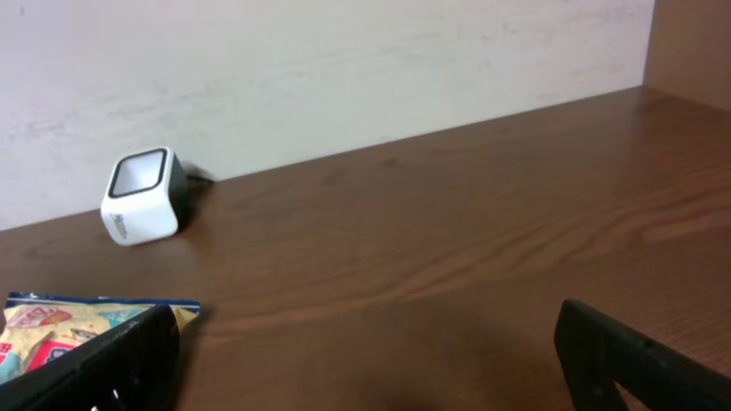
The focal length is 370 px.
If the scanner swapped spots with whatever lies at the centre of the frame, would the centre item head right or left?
left
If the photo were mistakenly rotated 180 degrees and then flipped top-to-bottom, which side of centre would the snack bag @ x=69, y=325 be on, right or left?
right
